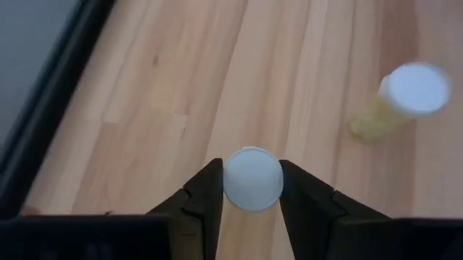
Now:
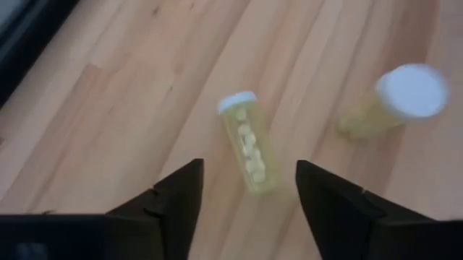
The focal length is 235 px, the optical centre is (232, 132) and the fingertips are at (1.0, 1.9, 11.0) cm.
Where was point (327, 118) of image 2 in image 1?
[338, 124]
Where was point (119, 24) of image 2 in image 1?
[124, 80]
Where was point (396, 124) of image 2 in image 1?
[406, 121]
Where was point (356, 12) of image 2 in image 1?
[339, 21]
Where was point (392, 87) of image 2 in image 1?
[395, 88]
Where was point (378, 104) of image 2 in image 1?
[385, 104]
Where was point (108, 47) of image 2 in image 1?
[119, 104]
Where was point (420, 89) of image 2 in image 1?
[423, 86]
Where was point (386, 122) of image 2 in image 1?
[396, 120]
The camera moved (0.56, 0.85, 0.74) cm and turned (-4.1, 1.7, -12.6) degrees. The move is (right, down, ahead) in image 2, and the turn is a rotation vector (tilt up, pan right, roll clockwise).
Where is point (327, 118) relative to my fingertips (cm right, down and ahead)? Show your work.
Same point in image 1: (338, 124)
Lens distortion: small
Without the rotation = (338, 124) rotated by (4.1, -1.7, 12.6) degrees = (331, 130)
Disparity in y = 130 − 118 = 12 px
Pixels from centre = 130 − 132 = -2 px
Depth = (focal length × move down − pixels from centre × move ahead) ÷ disparity = (235 × 0.85 − (-2) × 0.74) ÷ 12 = (199.75 − (-1.48)) ÷ 12 = 201.23 ÷ 12 = 16.8 cm
Right of the camera = (x − centre x) × depth ÷ focal length = (327 − 232) × 16.8 ÷ 235 = 6.8 cm
Down from the camera = (y − centre y) × depth ÷ focal length = (118 − 132) × 16.8 ÷ 235 = -1.0 cm
From the fingertips = (right, down, depth) − fingertips = (6.8, -1.0, 16.8) − (1.0, 1.9, 11.0) = (5.8, -2.9, 5.8) cm
Is that point where the fingertips would close? no
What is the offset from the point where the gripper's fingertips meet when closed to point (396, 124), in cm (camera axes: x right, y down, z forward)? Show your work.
Same point in image 1: (406, 121)
Lens distortion: small
Without the rotation = (406, 121) rotated by (4.1, -1.7, 12.6) degrees = (396, 141)
Disparity in y = 141 − 124 = 17 px
Pixels from centre = 141 − 132 = 9 px
Depth = (focal length × move down − pixels from centre × move ahead) ÷ disparity = (235 × 0.85 − 9 × 0.74) ÷ 17 = (199.75 − 6.66) ÷ 17 = 193.09 ÷ 17 = 11.4 cm
Right of the camera = (x − centre x) × depth ÷ focal length = (396 − 232) × 11.4 ÷ 235 = 8.0 cm
Down from the camera = (y − centre y) × depth ÷ focal length = (124 − 132) × 11.4 ÷ 235 = -0.4 cm
From the fingertips = (right, down, depth) − fingertips = (8.0, -0.4, 11.4) − (1.0, 1.9, 11.0) = (7.0, -2.3, 0.4) cm
Is that point where the fingertips would close? no
